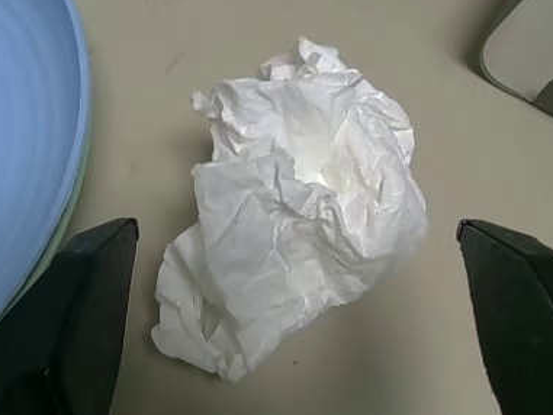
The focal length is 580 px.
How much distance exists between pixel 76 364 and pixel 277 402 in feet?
0.28

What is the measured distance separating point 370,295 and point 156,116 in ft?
0.30

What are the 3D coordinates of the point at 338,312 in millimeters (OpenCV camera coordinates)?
(19, 31, 171)

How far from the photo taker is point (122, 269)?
113mm

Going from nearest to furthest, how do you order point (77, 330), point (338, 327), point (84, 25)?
1. point (77, 330)
2. point (338, 327)
3. point (84, 25)

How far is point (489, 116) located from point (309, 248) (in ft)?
0.34

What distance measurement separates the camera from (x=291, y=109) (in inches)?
5.84

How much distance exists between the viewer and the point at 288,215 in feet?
0.47

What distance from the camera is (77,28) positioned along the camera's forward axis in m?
0.17

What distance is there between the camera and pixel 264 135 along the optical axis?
0.483 ft

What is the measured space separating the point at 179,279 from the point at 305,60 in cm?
7.0

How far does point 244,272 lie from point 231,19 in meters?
0.11

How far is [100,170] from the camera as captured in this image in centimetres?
18.2

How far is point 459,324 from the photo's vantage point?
0.566 ft

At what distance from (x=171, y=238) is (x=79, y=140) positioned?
1.63 inches

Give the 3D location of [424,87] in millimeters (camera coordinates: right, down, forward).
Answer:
(54, -44, 209)

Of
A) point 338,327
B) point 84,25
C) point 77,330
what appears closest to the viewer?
point 77,330

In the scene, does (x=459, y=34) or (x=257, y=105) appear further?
(x=459, y=34)

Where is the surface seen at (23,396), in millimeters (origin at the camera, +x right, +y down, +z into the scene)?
(-33, 25, 75)

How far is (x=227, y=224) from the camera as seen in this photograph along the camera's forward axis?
140 millimetres

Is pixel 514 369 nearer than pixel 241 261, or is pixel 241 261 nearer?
pixel 514 369

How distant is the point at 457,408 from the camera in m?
0.16
